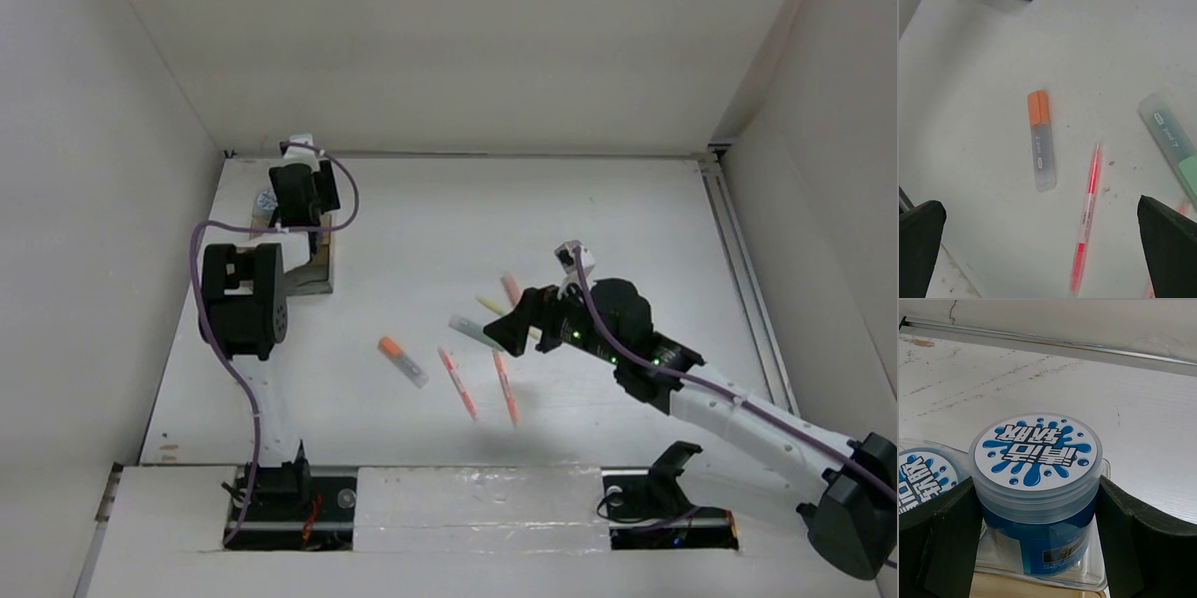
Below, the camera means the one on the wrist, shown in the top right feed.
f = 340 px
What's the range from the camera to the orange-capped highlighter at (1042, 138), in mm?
383 mm.
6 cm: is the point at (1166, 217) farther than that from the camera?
Yes.
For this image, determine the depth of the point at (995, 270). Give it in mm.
379 mm.
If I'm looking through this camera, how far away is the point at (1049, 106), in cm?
40.1 cm.
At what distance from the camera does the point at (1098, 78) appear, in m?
0.372 m.
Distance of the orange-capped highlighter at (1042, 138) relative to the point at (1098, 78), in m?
0.090 m.
